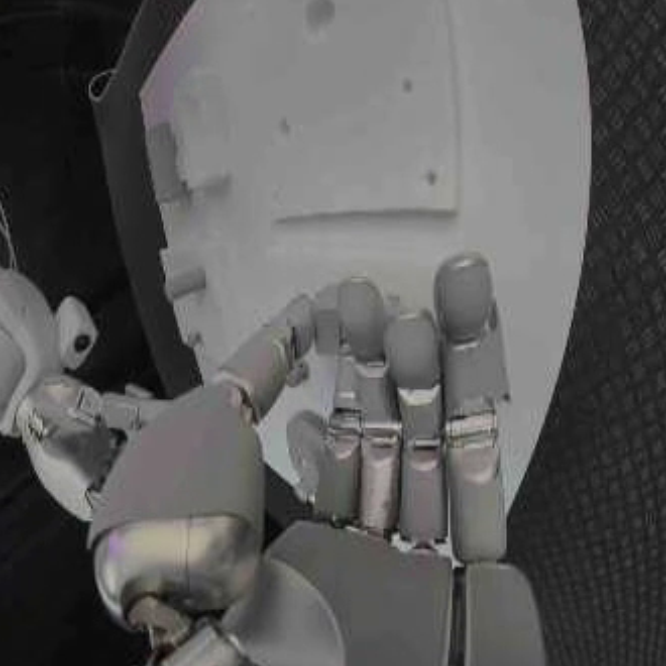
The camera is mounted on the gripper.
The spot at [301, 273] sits 0.160 m from the camera.
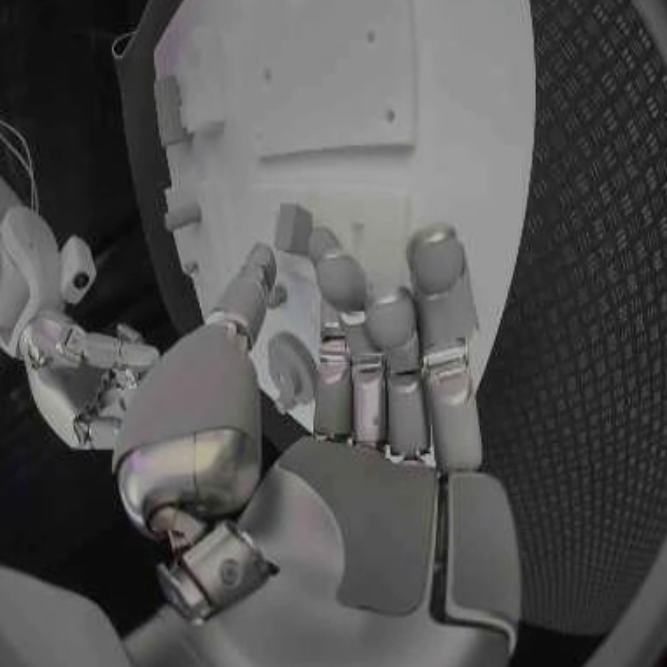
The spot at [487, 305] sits 0.101 m from the camera.
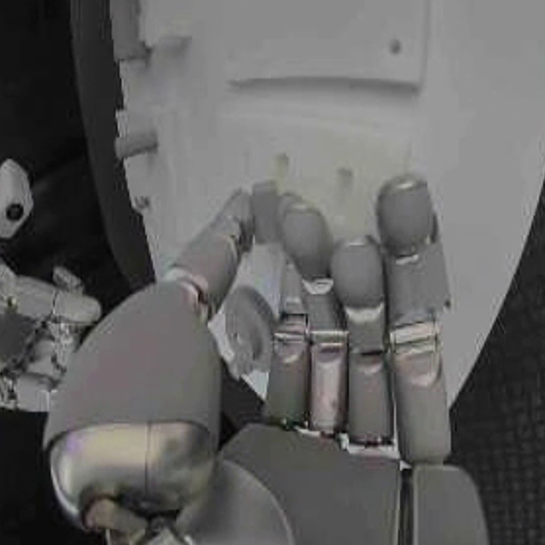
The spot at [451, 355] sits 0.108 m from the camera.
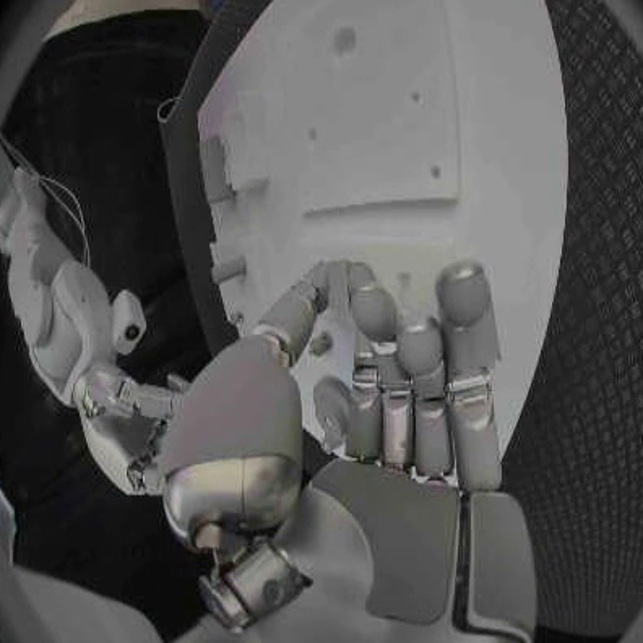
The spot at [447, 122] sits 0.073 m from the camera.
